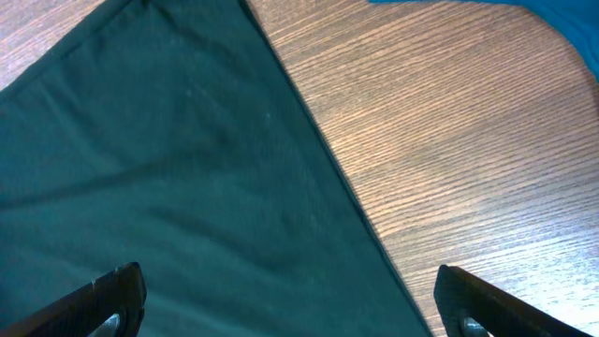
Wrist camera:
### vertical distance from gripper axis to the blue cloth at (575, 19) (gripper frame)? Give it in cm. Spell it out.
Up by eight centimetres

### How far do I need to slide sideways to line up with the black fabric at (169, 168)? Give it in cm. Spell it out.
Left by eleven centimetres

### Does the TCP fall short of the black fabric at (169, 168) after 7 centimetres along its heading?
Yes

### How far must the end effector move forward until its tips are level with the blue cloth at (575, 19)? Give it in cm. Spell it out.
Thirteen centimetres

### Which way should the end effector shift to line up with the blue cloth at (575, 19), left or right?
Right

